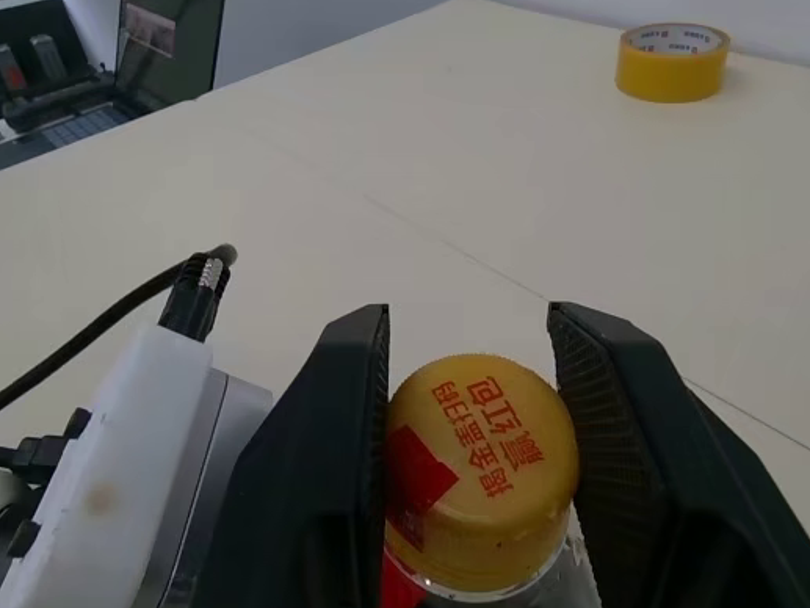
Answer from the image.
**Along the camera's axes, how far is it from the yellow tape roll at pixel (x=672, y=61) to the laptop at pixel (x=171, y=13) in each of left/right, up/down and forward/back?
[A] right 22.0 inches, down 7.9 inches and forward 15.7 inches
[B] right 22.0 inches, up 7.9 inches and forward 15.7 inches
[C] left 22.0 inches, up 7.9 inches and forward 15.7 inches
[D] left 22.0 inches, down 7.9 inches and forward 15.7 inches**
C

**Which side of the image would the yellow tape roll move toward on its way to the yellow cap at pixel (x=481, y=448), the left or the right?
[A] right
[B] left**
B

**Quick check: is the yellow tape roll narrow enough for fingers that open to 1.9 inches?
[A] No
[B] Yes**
A

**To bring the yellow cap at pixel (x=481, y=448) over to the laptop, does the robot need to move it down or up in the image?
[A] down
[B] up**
B

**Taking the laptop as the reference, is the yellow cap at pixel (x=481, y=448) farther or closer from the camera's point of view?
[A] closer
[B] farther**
A

